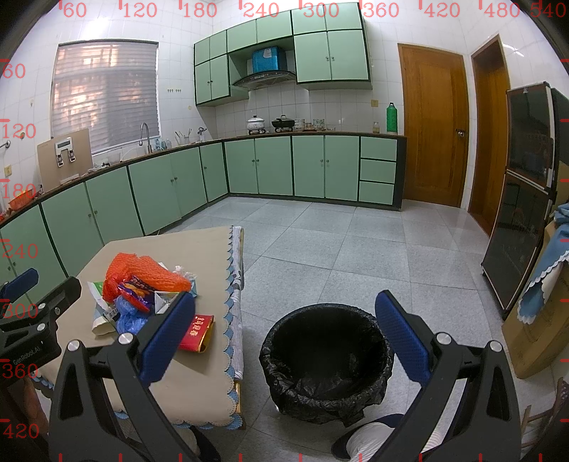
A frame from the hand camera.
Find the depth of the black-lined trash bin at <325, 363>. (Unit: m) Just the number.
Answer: 0.64
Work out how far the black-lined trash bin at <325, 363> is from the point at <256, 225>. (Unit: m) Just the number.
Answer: 1.43
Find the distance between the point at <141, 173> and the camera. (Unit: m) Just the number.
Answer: 1.58
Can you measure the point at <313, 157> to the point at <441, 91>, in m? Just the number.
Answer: 1.83
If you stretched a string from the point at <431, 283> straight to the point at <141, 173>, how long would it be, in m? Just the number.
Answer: 2.36
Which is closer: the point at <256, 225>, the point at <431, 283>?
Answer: point at <431, 283>
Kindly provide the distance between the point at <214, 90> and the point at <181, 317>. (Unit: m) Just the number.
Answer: 3.07
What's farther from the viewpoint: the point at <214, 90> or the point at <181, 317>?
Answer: point at <214, 90>
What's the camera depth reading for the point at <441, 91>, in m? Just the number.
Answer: 1.63
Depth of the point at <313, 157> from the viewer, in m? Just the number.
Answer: 2.17
